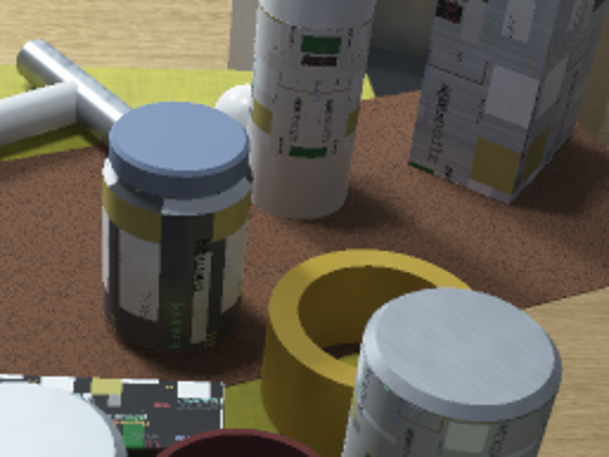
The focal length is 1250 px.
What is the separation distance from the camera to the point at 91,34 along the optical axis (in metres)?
2.188

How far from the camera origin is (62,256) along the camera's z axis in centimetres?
65.4

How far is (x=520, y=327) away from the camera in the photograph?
1.537 ft

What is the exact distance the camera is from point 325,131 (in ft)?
2.213

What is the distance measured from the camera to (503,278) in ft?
2.227

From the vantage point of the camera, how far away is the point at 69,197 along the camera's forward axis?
699mm

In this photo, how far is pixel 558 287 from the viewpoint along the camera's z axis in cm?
67.7

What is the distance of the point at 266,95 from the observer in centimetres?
67.1

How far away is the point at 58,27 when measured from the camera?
2197 millimetres
